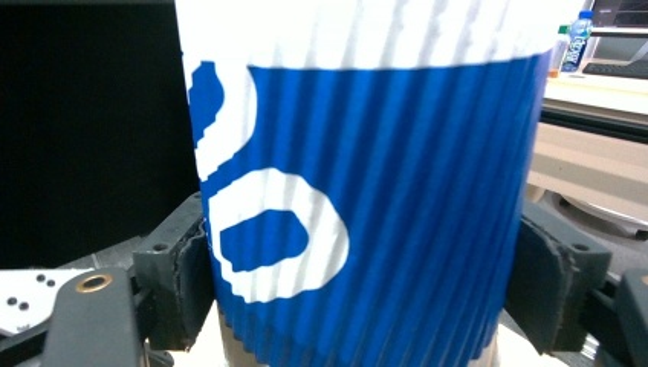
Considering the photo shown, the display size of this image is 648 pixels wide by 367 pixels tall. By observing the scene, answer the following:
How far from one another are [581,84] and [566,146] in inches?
8.86

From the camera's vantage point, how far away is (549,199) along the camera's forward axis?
181.6cm

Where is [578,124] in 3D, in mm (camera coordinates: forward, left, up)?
(909, -704, 161)

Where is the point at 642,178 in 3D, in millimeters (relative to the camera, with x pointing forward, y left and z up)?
(1101, -1064, 16)

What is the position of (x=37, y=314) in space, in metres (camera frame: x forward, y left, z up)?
(0.223, 0.193, -0.089)

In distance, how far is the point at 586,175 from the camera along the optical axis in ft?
3.993

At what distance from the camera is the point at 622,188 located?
114.9 centimetres

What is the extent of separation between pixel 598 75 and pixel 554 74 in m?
0.191

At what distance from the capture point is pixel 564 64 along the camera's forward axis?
1.230 meters

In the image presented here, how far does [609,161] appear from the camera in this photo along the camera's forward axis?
1.154 m

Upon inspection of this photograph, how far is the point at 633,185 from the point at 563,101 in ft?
1.205

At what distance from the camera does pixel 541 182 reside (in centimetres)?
133.3

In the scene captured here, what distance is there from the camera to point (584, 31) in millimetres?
1191

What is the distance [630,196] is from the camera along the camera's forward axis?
1138 mm

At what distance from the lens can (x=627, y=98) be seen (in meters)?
1.030
